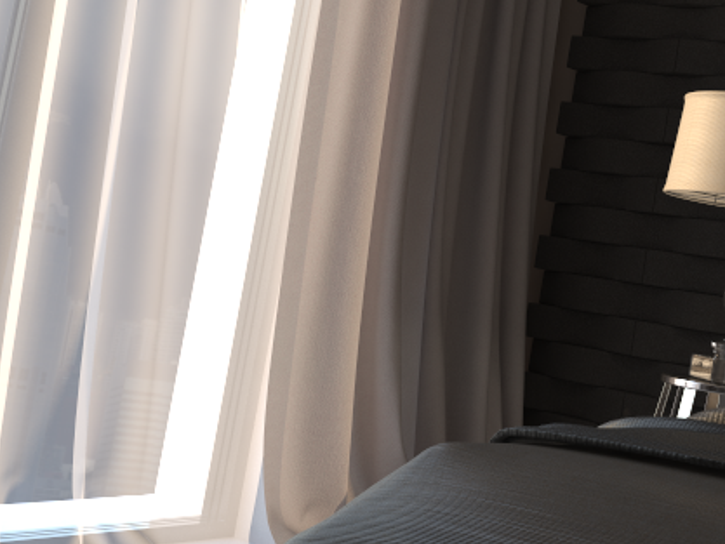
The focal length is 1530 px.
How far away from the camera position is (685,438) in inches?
74.1

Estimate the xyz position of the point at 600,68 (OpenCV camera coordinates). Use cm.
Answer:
(68, -59, 441)

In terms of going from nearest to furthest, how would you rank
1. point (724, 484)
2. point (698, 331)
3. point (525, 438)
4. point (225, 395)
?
point (724, 484) < point (525, 438) < point (225, 395) < point (698, 331)

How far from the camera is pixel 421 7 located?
3.97 meters

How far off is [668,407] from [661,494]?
2505 mm

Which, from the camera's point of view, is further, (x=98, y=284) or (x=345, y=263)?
(x=345, y=263)

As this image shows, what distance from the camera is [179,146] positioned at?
358 centimetres

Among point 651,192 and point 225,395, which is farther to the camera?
point 651,192

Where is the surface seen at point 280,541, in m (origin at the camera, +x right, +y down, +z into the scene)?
(-0.18, 0.64, 3.89)

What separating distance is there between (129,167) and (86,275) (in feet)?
0.90

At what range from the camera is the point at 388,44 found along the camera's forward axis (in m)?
3.93

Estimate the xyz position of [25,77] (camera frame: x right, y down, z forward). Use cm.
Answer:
(-64, -38, 316)

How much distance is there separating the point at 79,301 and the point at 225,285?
1.63 feet

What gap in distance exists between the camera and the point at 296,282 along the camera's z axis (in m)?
3.89

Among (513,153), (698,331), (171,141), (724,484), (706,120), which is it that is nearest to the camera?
(724,484)

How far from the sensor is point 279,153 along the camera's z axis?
3795 mm

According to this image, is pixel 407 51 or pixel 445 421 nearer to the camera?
pixel 407 51

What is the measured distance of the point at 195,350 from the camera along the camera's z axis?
368cm

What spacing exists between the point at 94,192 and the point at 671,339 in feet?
5.32

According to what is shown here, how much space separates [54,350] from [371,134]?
98cm

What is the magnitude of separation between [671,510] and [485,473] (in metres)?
0.27

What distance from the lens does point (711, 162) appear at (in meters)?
3.23

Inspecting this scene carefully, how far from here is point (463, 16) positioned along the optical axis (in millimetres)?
4172
